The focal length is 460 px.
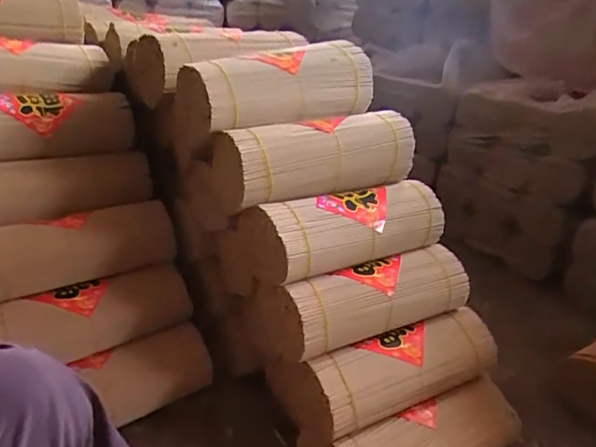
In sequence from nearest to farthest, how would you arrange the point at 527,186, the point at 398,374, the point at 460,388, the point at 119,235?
the point at 398,374 < the point at 460,388 < the point at 119,235 < the point at 527,186

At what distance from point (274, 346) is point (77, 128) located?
557mm

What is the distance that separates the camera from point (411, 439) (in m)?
0.69

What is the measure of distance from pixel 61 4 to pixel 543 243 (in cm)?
126.7

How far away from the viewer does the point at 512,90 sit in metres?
1.36

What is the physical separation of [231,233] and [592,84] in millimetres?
1098

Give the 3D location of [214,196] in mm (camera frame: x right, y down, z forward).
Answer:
(-143, -45, 790)

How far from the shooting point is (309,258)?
2.174 ft

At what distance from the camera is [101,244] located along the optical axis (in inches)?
32.77

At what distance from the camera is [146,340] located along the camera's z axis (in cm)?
80.1

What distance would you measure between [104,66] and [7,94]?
206mm

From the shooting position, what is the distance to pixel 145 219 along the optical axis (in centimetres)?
85.1

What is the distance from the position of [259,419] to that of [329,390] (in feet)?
0.61

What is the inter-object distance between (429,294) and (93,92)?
74.2 cm

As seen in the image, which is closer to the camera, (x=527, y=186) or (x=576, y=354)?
(x=576, y=354)

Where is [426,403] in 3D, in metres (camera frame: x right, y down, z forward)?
(0.204, 0.285, 0.732)

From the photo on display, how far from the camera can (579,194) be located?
1.15 meters

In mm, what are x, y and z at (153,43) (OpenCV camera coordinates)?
(-250, -312, 799)

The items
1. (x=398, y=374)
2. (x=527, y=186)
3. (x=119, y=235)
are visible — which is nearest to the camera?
(x=398, y=374)

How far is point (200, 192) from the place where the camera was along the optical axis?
83.5 cm

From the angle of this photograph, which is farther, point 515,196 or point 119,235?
point 515,196

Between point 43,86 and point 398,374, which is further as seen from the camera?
point 43,86

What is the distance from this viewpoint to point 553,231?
47.63 inches
